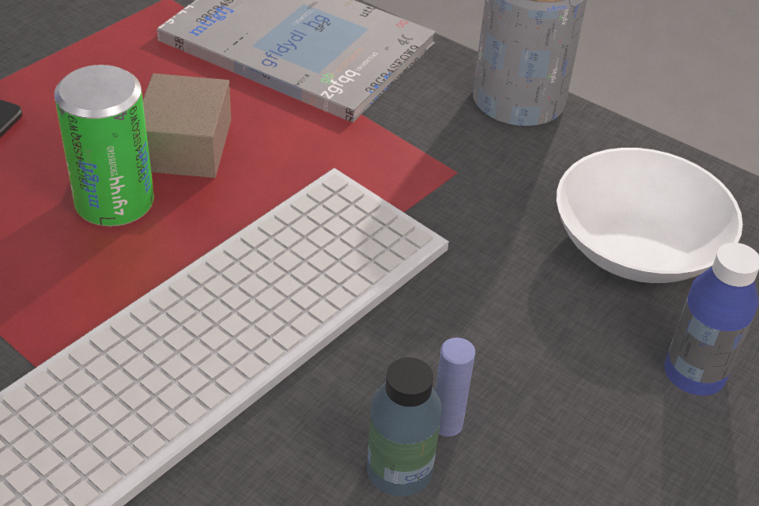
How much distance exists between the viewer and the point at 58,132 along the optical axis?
1.041 metres

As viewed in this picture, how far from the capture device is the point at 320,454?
0.808 m

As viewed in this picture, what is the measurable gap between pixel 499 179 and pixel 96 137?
0.355m

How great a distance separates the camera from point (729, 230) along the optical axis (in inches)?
37.22

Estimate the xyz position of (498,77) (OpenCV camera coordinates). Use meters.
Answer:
(0.108, -0.159, 1.047)

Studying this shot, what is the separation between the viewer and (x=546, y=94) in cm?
105.2

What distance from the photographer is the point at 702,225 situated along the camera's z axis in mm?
974

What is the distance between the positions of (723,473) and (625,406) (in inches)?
3.28

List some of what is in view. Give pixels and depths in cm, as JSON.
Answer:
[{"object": "cylinder", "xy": [454, 383], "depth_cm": 78.1}, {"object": "book", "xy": [303, 47], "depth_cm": 113.0}]

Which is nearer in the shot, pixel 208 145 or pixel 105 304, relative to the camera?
pixel 105 304

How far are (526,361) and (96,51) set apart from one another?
1.780 feet

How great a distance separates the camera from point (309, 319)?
873 millimetres

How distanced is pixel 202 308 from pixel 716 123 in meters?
1.802

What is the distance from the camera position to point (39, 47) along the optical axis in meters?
1.133

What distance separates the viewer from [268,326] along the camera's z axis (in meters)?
0.867

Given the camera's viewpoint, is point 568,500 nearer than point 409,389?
No

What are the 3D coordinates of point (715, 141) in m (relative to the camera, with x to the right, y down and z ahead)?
(0.698, -0.233, 2.394)

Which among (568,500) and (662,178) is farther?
(662,178)
